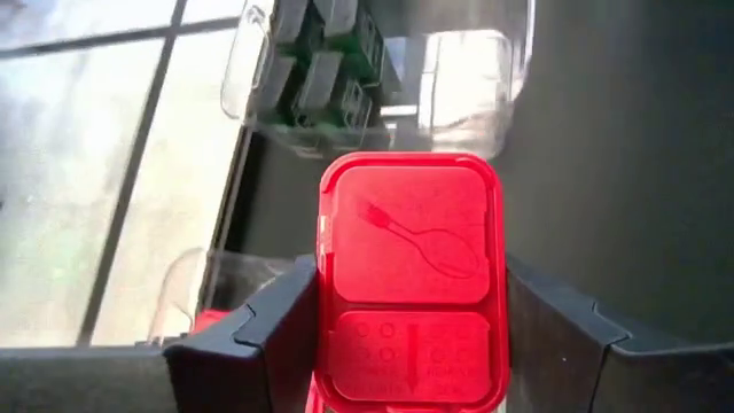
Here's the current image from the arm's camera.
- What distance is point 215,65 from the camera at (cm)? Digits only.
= 157.7
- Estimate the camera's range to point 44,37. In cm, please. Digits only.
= 212.7
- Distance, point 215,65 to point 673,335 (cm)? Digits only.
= 173.2
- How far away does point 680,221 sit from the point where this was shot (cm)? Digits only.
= 29.0
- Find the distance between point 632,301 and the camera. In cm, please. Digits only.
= 28.6
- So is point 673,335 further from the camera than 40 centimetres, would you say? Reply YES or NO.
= NO
